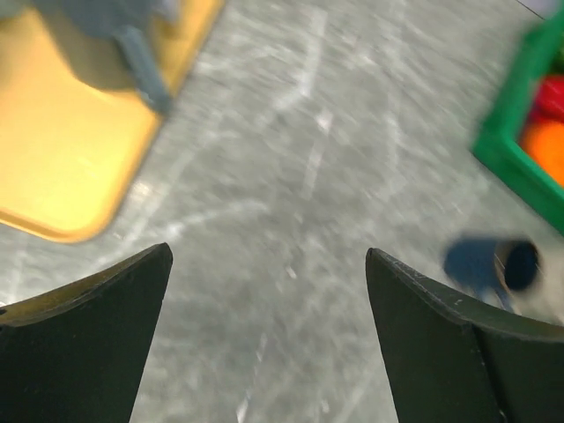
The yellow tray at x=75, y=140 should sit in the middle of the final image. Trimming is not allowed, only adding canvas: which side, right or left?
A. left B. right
A.
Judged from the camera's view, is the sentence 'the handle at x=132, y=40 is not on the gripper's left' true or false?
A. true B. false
B.
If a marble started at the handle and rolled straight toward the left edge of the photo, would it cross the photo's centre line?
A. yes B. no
B.
